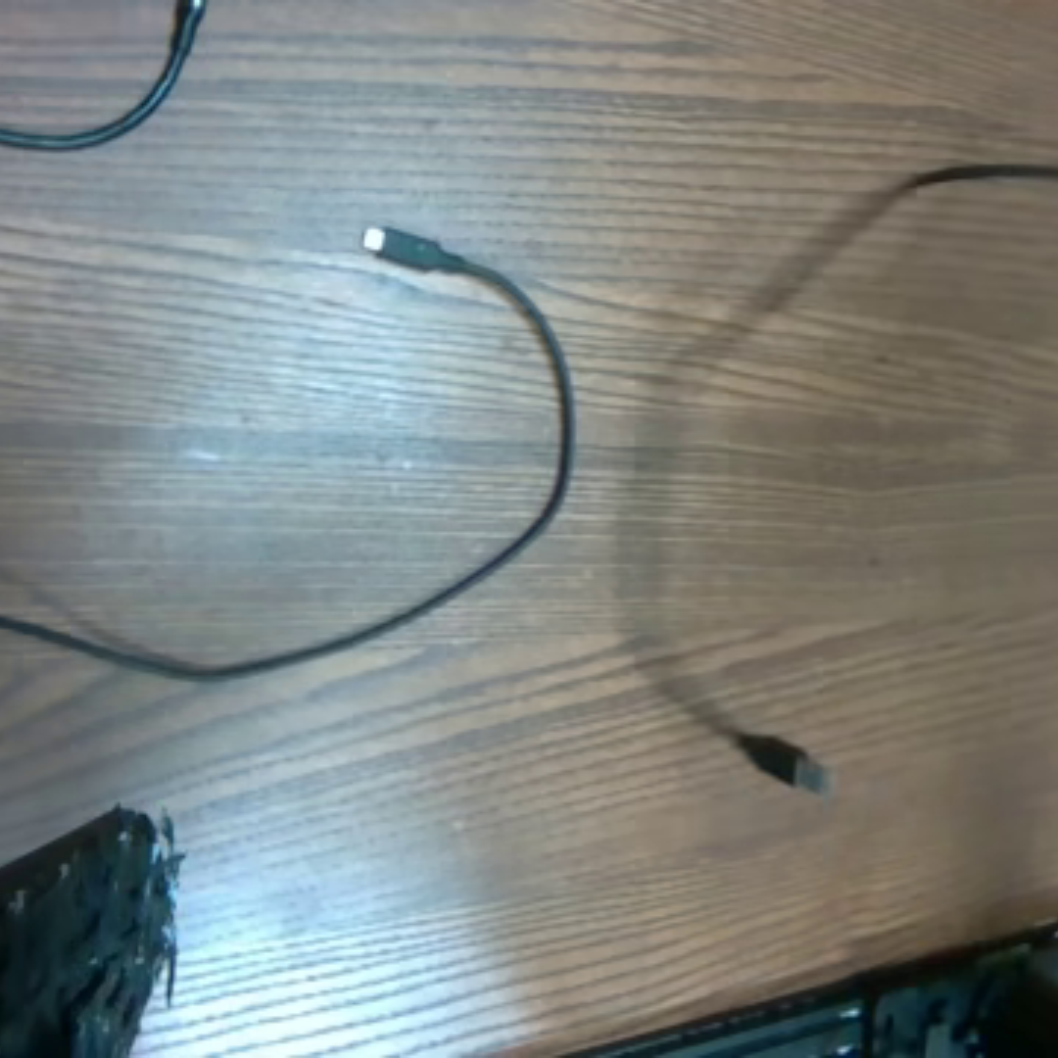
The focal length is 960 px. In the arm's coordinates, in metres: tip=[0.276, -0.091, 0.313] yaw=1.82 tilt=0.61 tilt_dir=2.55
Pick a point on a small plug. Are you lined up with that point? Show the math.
Small plug: pixel (768, 750)
Where the gripper would land if lowered straight down: (261, 561)
Gap right in the image: about 0.248 m
Gap up in the image: about -0.108 m
Image right, in the arm's axes = (cos(yaw), sin(yaw)) = (cos(1.82), sin(1.82)) = (-0.247, 0.969)
Image up, in the arm's axes = (-sin(yaw), cos(yaw)) = (-0.969, -0.247)
Move = gap right * image right + gap up * image up = 0.248 * (-0.247, 0.969) + (-0.108) * (-0.969, -0.247) = (0.043, 0.267) m
Goal = tip + move = (0.276, -0.091) + (0.043, 0.267) = (0.319, 0.176) m
Length of the move = sqrt(0.043^2 + 0.267^2) = 0.270 m
Lined up (within 0.02 m)? 0.270 >= 0.02, so no
